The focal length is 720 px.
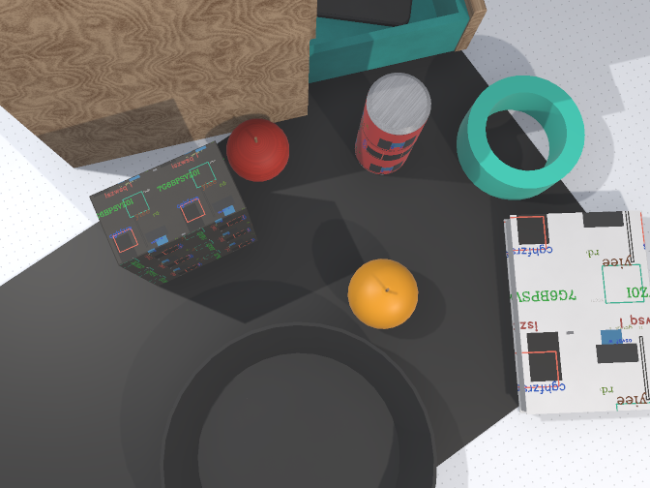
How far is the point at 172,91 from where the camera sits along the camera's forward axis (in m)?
0.582

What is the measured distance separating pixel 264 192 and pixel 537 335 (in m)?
0.291

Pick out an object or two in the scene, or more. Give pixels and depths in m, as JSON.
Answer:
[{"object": "can", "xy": [391, 122], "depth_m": 0.581}, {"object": "box", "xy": [175, 216], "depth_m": 0.544}, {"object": "book", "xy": [582, 313], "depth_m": 0.674}]

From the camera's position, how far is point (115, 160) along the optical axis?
0.707m

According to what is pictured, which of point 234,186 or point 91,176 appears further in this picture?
point 91,176

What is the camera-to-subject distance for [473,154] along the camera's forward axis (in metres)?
0.669

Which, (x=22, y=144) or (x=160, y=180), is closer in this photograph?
(x=160, y=180)

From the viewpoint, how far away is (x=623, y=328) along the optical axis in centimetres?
67.3

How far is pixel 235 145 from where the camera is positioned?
0.661 m

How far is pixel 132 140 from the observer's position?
66.9 cm

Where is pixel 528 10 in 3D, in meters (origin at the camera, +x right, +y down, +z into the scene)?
(0.210, -0.241, 0.747)

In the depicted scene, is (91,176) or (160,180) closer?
(160,180)

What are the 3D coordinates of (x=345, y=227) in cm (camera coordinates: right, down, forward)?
(2.0, -1.7, 70.2)

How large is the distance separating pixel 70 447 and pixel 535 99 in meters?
0.546

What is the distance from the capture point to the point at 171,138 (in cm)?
69.0

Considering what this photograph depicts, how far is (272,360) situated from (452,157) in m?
0.266

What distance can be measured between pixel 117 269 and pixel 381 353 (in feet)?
0.868

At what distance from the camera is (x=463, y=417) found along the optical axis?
67.7cm
